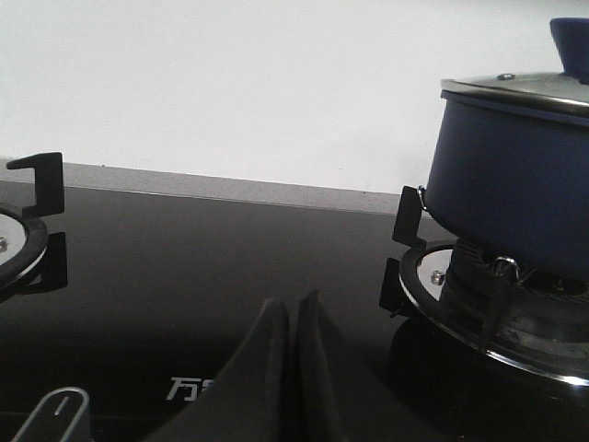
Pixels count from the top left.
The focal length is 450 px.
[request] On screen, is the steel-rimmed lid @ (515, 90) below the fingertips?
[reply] no
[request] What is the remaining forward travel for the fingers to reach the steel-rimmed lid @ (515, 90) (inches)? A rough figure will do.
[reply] 6
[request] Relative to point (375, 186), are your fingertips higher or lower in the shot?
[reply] lower
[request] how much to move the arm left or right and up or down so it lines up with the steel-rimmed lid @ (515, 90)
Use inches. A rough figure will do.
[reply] right: 5, up: 2
